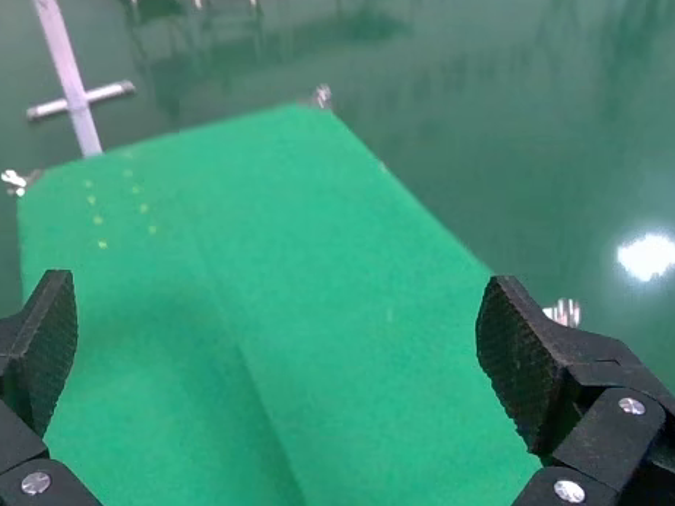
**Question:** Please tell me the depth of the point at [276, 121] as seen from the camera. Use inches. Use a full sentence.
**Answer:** The point at [276, 121] sits 42.5in from the camera.

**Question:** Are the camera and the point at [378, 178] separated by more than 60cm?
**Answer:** Yes

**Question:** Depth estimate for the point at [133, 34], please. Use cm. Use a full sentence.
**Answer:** Seen from the camera, the point at [133, 34] lies at a depth of 287.9cm.

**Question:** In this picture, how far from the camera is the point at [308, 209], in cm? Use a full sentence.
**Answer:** From the lens, the point at [308, 209] is about 91.1cm away.

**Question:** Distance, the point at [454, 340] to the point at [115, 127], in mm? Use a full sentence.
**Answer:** The straight-line distance between the point at [454, 340] and the point at [115, 127] is 1875mm.

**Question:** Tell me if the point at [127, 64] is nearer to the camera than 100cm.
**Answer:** No

